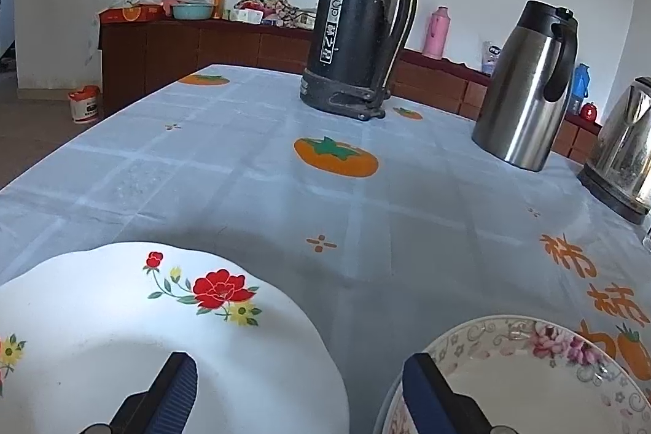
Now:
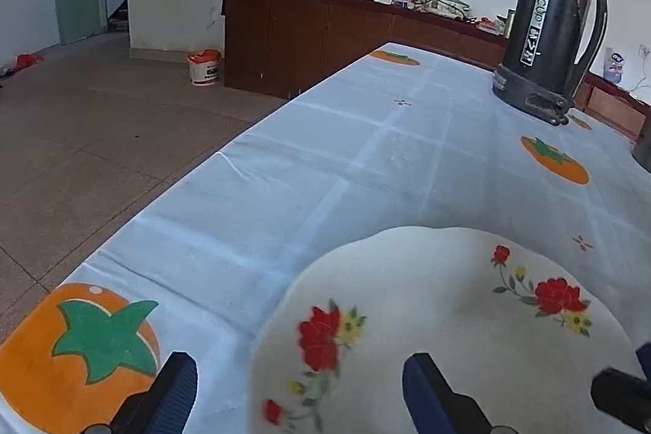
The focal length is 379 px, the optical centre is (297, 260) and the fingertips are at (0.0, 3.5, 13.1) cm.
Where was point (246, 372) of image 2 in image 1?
out of view
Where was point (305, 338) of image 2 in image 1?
out of view
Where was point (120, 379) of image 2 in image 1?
out of view
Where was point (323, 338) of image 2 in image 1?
out of view
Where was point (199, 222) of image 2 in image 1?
out of view
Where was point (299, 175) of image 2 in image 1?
[27, 220]
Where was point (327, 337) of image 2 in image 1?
out of view
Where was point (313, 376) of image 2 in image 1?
out of view
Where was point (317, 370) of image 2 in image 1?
out of view
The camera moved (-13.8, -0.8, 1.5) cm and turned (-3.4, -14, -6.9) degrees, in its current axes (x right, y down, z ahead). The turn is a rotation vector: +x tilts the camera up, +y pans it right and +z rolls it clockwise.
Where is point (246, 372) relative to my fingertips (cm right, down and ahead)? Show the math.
Match in image 1: out of view, so can't triangulate
Estimated depth ≈ 14.7 cm
Right of the camera ≈ -2.1 cm
Down from the camera ≈ 4.5 cm
From the fingertips = (right, down, depth) − fingertips = (-2.1, 4.5, 14.7) − (0.0, 3.5, 13.1) = (-2.1, 1.0, 1.6) cm
Between the fingers? maybe
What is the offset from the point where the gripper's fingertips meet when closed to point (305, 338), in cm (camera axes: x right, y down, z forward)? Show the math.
Match in image 1: out of view, so can't triangulate
Estimated depth ≈ 14.6 cm
Right of the camera = (x − centre x) × depth ÷ focal length = (305 − 297) × 14.6 ÷ 379 = 0.3 cm
Down from the camera = (y − centre y) × depth ÷ focal length = (338 − 260) × 14.6 ÷ 379 = 3.0 cm
From the fingertips = (right, down, depth) − fingertips = (0.3, 3.0, 14.6) − (0.0, 3.5, 13.1) = (0.3, -0.5, 1.5) cm
Between the fingers? no
